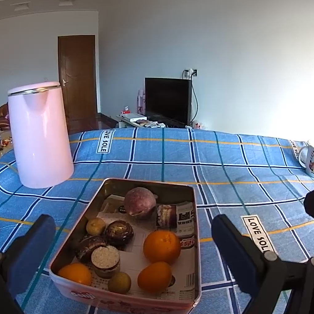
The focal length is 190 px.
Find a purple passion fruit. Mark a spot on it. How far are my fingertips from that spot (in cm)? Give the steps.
Where the fingertips would meet: at (131, 211), depth ≈ 13.1 cm
Purple passion fruit: at (140, 200), depth ≈ 26.8 cm
Forward = object depth - fingertip depth = 26.8 - 13.1 = 13.7 cm
Right of the fingertips ≈ 1.1 cm
Down from the fingertips ≈ 2.1 cm
Straight-line distance = sqrt(forward^2 + right^2 + down^2) = sqrt(13.7^2 + 1.1^2 + 2.1^2) = 13.9 cm
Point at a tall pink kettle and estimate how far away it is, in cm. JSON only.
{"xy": [39, 136], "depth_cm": 33.8}
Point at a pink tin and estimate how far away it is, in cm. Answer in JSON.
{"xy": [119, 300], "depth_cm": 13.6}
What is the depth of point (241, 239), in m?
0.076
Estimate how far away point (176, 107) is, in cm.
178.9
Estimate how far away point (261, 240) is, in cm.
22.4
